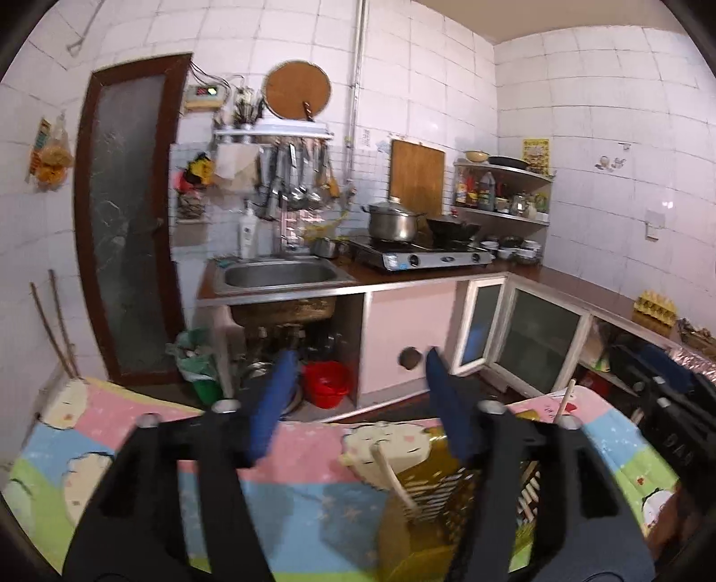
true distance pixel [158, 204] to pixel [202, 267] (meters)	0.4
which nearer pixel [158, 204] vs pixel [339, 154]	pixel [158, 204]
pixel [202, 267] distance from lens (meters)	1.3
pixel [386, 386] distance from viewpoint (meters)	1.3
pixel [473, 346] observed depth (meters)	1.5
